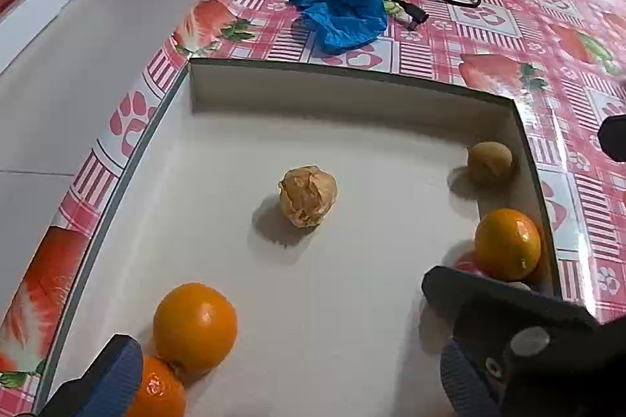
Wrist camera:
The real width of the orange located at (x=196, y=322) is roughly 3.3 centimetres.
